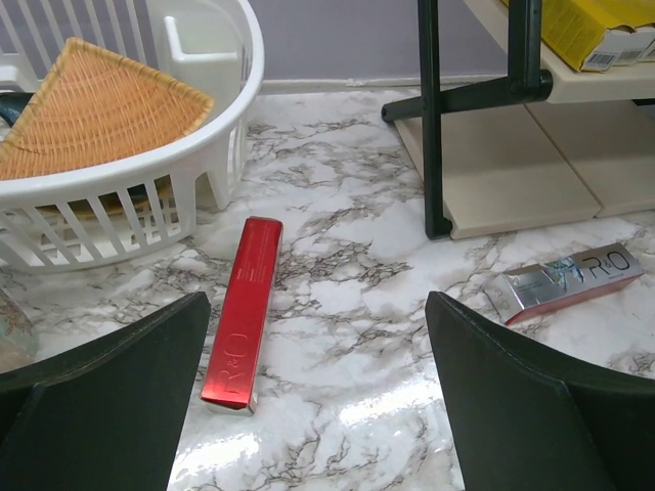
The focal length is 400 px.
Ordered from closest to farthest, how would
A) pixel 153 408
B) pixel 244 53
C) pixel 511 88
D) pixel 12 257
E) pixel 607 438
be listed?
pixel 607 438, pixel 153 408, pixel 511 88, pixel 12 257, pixel 244 53

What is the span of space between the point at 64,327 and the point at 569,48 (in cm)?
51.0

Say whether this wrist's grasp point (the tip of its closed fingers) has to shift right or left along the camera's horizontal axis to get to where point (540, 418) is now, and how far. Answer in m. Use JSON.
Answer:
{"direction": "right", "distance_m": 0.043}

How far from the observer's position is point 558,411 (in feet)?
0.21

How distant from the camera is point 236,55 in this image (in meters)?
0.47

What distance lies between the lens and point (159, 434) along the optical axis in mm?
109

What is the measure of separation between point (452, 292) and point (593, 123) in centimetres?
42.8

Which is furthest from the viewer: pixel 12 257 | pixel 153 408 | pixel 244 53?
pixel 244 53

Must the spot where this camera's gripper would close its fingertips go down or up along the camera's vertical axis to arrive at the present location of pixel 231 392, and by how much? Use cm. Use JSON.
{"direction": "down", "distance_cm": 9.8}

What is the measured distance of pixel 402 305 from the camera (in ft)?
1.47

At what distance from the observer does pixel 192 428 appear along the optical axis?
351 millimetres

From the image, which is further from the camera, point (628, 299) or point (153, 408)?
point (628, 299)

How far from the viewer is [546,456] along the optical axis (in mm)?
68

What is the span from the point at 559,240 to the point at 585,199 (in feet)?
0.24

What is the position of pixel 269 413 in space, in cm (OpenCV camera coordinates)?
(-5.6, 15.1, 36.8)

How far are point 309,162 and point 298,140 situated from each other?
0.141 ft

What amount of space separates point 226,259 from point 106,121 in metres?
0.21

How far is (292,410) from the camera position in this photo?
37.3cm

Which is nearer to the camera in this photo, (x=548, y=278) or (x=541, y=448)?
(x=541, y=448)

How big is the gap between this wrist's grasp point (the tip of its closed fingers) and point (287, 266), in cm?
30.6

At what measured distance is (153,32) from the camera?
0.50m

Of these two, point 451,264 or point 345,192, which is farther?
point 345,192

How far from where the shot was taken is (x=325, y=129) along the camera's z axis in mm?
584

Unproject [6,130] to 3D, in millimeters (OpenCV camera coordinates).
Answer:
(-360, -134, 441)

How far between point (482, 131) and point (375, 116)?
162mm

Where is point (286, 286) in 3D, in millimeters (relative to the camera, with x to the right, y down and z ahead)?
(-48, 40, 439)

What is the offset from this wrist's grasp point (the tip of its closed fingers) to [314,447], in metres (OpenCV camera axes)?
(-0.008, 0.158, 0.209)
